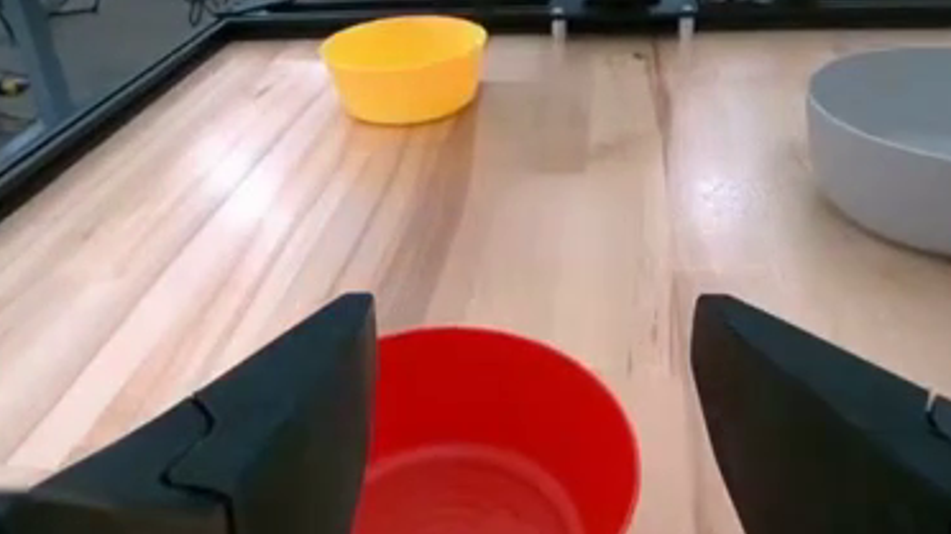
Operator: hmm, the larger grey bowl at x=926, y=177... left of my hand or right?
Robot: right
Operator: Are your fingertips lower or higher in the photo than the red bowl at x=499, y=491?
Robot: Higher.
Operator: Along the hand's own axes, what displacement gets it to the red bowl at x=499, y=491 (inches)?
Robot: right: 0.1 / down: 5.6 / forward: 5.6
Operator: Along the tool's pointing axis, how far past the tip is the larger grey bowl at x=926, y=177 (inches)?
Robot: 10.1
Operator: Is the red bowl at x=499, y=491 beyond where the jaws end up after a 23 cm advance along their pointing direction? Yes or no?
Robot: No.
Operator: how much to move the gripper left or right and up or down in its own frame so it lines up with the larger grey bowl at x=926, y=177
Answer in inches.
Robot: right: 7.8 / down: 2.5
